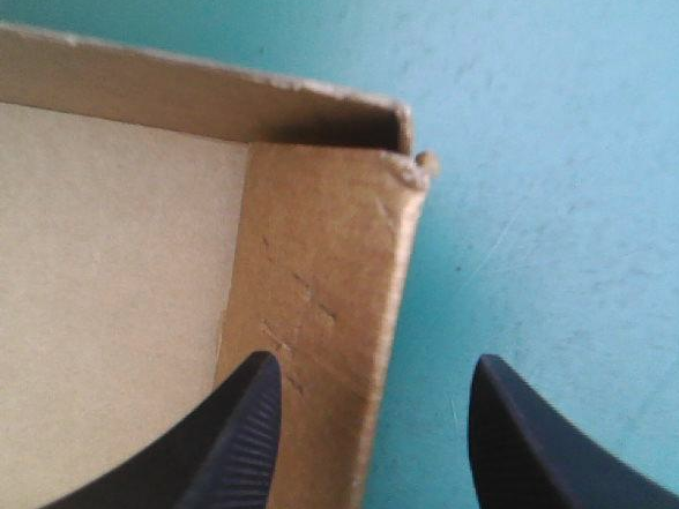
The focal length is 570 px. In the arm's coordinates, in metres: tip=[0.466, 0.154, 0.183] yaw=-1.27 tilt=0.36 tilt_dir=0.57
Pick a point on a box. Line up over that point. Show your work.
Box: pixel (203, 214)
Going straight down, the gripper lands at: (374, 394)
Offset right in the image ≈ -0.074 m
Offset up in the image ≈ 0.042 m
Image right, in the arm's axes = (cos(yaw), sin(yaw)) = (cos(-1.27), sin(-1.27)) = (0.296, -0.955)
Image up, in the arm's axes = (-sin(yaw), cos(yaw)) = (0.955, 0.296)
Move = offset right · image right + offset up · image up = -0.074 · (0.296, -0.955) + 0.042 · (0.955, 0.296) = (0.018, 0.083) m
New position = tip + move = (0.466, 0.154) + (0.018, 0.083) = (0.484, 0.237) m
Length of the move = √(0.018² + 0.083²) = 0.085 m
Lined up before the move (within 0.02 m)? 0.085 ≥ 0.02, so no
